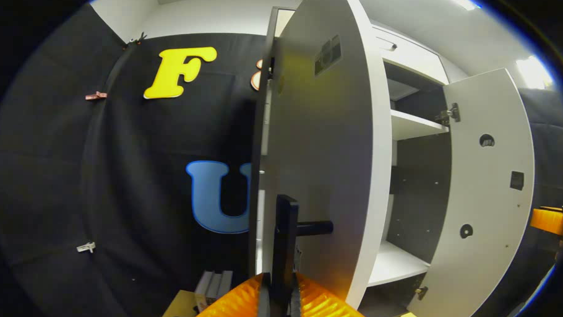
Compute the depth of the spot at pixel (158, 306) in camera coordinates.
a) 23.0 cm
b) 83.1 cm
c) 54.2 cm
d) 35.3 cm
c

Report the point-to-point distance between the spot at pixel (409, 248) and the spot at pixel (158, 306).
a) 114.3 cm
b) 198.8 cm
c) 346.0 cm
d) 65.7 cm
a

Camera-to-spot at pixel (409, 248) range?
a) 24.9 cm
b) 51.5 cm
b

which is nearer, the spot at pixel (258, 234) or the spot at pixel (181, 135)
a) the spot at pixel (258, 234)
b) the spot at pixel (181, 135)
a

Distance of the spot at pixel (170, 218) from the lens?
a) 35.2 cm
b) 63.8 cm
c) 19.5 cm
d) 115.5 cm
b

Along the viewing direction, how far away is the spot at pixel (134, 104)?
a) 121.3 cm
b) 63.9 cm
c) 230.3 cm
b

